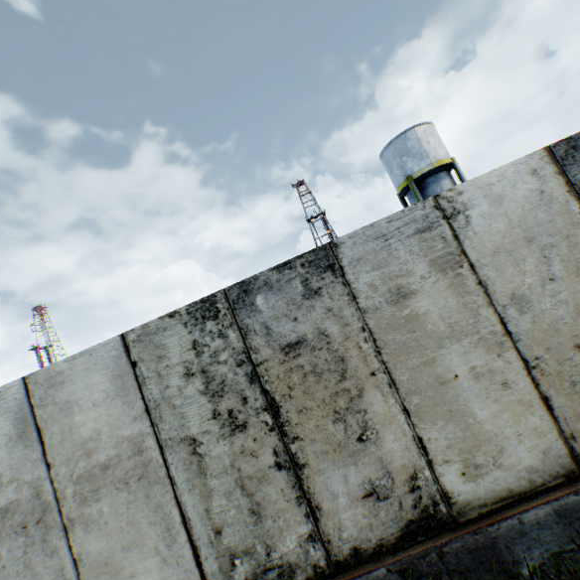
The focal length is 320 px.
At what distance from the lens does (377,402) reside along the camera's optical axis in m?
3.16

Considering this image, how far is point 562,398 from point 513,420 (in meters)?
0.49

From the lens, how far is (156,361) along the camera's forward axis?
3460mm

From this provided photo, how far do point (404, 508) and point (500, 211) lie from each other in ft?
10.1

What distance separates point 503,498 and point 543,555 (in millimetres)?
527

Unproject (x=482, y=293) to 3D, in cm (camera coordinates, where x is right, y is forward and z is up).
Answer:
(192, 314, -3)

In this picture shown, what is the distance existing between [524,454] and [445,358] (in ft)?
3.59

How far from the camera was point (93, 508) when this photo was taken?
11.1 feet

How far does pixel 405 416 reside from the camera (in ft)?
10.2

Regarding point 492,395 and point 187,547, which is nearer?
point 492,395

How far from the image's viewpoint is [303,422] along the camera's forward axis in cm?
322

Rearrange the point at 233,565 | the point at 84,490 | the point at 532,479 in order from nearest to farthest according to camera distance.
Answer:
the point at 532,479 → the point at 233,565 → the point at 84,490

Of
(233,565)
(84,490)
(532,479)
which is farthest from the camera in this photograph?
(84,490)

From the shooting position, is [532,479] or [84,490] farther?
[84,490]

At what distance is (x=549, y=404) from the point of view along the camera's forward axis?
298 cm

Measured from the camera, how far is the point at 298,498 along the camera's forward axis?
3.16 meters

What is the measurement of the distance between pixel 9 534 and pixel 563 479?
5548 mm

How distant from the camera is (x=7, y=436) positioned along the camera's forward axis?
11.7ft

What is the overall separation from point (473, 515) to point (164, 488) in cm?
300

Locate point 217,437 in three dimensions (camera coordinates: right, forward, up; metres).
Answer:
(-0.75, 3.31, -1.51)

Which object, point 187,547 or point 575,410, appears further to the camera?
point 187,547

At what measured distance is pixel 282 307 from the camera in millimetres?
3357

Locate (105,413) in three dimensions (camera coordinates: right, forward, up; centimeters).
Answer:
(-197, 347, -132)
